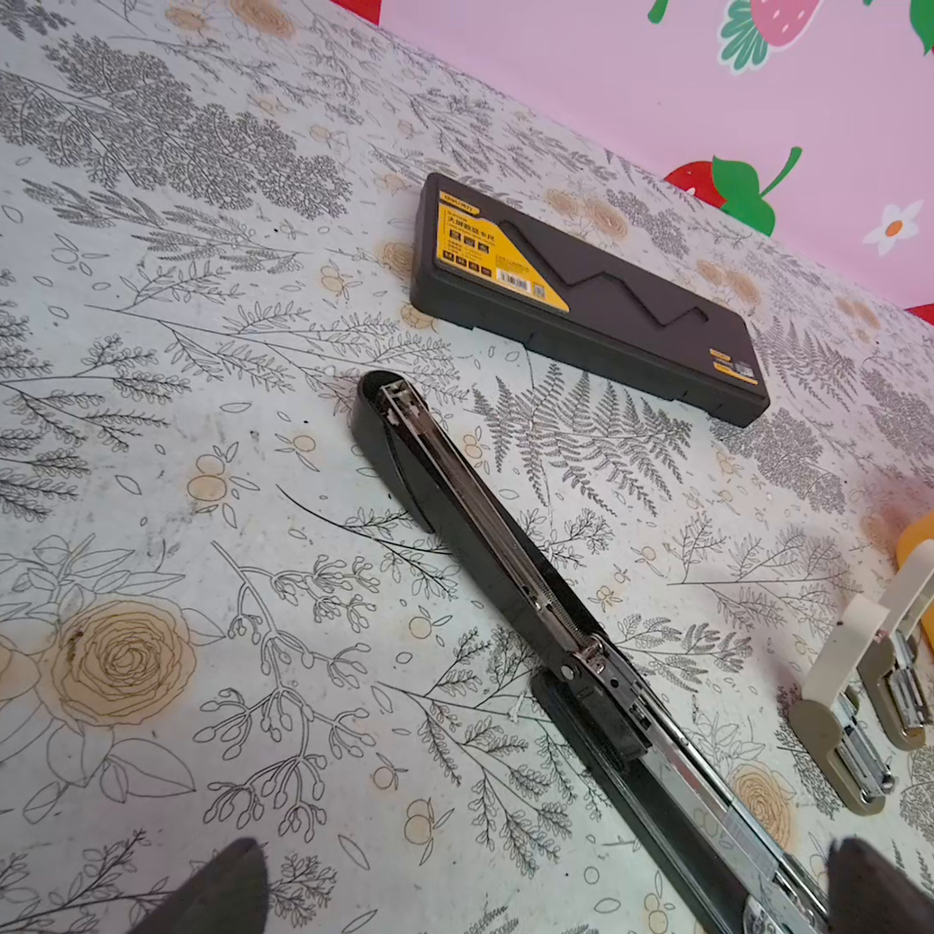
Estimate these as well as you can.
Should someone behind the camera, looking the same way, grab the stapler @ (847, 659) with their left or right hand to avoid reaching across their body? right
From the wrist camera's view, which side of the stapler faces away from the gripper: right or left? right
